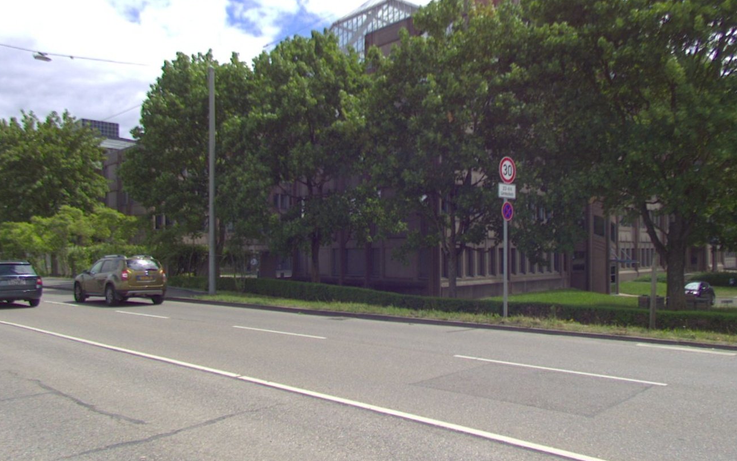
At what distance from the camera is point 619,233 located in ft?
141

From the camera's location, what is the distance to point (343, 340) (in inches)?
415

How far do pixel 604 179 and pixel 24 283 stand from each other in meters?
17.8

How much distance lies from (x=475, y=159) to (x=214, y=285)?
1328 cm

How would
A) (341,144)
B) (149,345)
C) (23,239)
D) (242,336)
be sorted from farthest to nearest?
(23,239) → (341,144) → (242,336) → (149,345)

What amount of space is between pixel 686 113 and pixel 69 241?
40.0 m

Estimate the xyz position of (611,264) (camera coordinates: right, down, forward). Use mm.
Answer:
(18004, 2451, 41727)

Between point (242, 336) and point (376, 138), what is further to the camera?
point (376, 138)

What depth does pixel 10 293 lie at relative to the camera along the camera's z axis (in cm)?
1646

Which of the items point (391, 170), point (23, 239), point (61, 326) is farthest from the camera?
point (23, 239)

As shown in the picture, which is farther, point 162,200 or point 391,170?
point 162,200

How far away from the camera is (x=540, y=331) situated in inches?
452

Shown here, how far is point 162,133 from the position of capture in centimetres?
2830

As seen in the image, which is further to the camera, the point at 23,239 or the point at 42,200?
the point at 42,200

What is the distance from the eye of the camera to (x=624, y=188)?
1923 centimetres

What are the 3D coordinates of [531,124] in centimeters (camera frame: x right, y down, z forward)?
(544, -342, 1898)

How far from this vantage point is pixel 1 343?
10.3 m

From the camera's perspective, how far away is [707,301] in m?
23.6

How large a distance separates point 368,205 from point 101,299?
1187 cm

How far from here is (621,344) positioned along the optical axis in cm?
1006

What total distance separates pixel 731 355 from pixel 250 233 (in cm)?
2115

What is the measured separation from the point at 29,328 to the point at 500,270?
28.8 metres

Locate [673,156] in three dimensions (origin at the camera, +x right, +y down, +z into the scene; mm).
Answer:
(9685, -2289, 17882)
